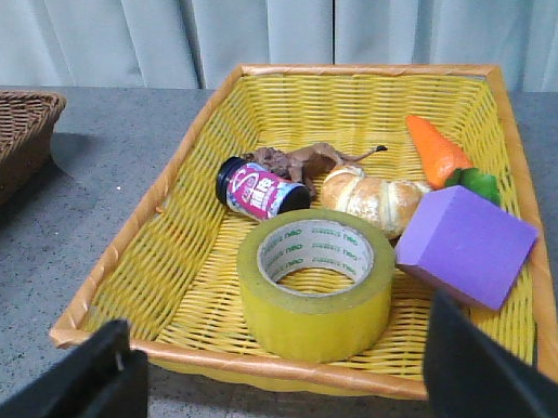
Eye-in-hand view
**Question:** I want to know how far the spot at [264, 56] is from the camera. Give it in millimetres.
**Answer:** Depth: 738 mm.

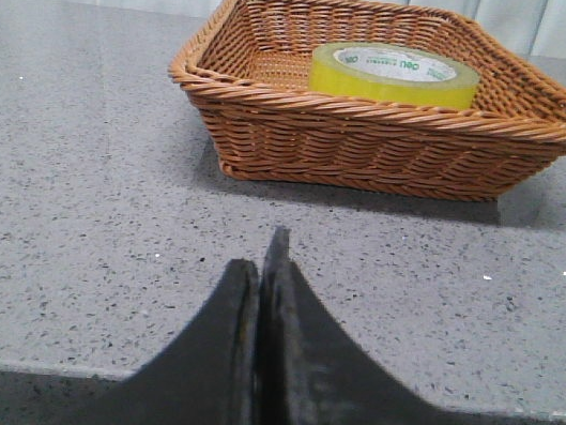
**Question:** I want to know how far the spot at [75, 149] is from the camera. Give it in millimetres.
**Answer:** Depth: 332 mm.

